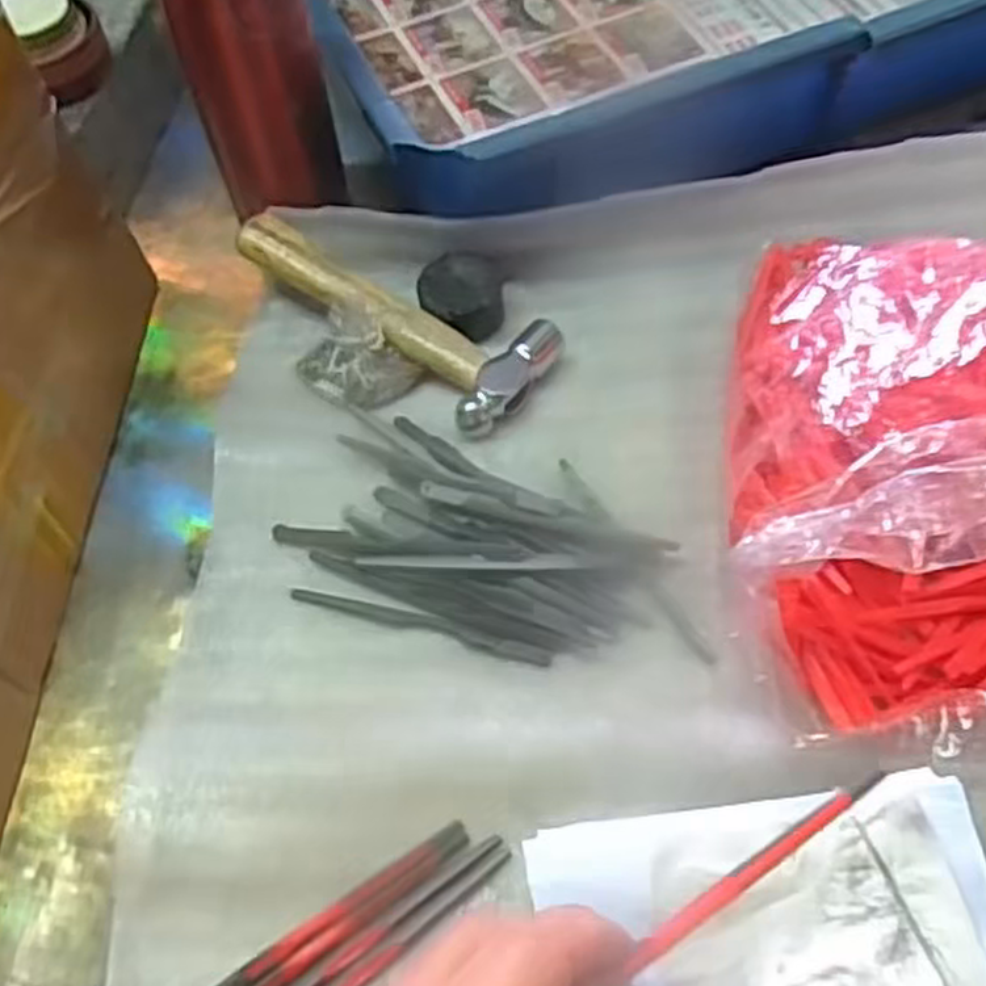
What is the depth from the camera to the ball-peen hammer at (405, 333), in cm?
46.9
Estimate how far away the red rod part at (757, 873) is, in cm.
25.2
